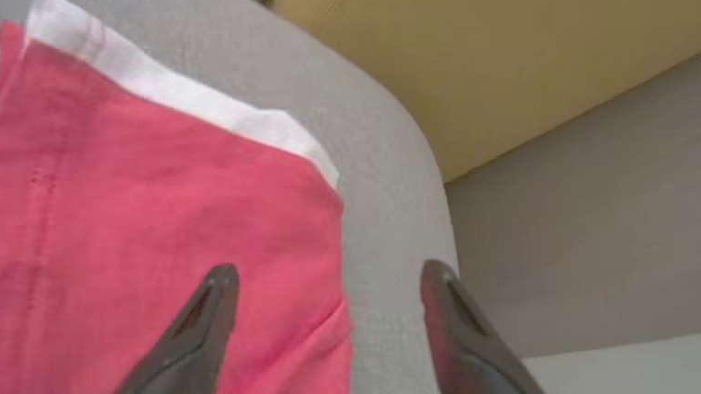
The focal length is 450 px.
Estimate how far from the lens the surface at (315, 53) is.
32.9 centimetres.
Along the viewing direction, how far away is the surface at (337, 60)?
35.2 centimetres.
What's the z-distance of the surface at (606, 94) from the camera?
45.1 centimetres.
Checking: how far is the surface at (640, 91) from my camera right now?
44.3 centimetres.
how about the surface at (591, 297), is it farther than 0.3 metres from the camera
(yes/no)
Yes.
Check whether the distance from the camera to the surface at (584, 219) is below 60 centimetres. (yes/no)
Yes.
